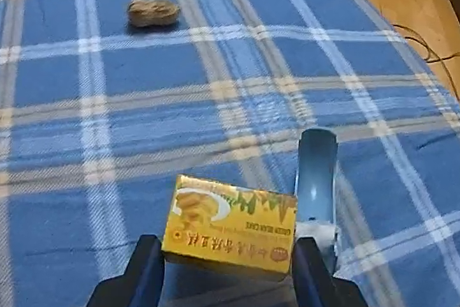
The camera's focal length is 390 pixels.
- The yellow box — how wide is it in reality, in inches?
- 1.1in
- What is the true length of the yellow box, not its size in pixels, in inches?
- 1.6in
- What's the distance to the walnut near (143, 13) from the camera position, in inches?
- 8.4in
- i need the depth for the yellow box
I need it in inches.
- 4.7in
- dist the yellow box near (221, 226) to the walnut near (143, 13), in inches?
- 5.8in
